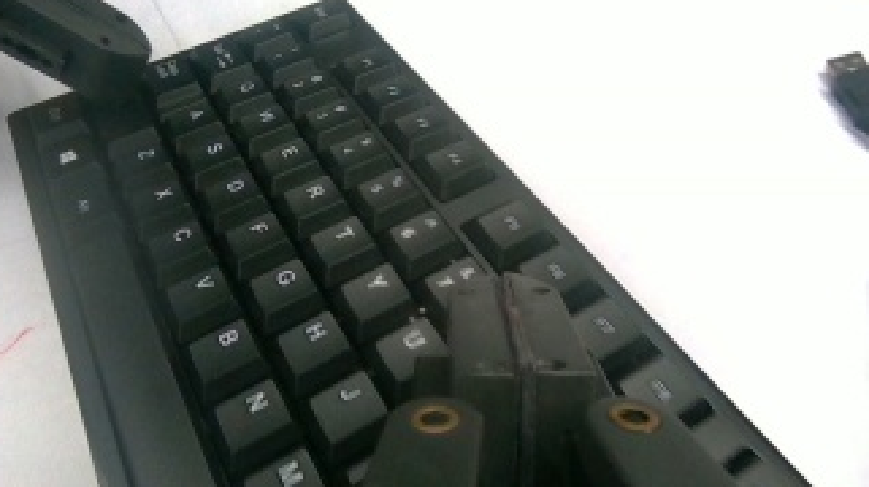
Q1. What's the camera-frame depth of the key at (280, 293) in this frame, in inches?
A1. About 5.8 in from the camera.

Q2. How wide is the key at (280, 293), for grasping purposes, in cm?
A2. Probably around 1.5 cm.

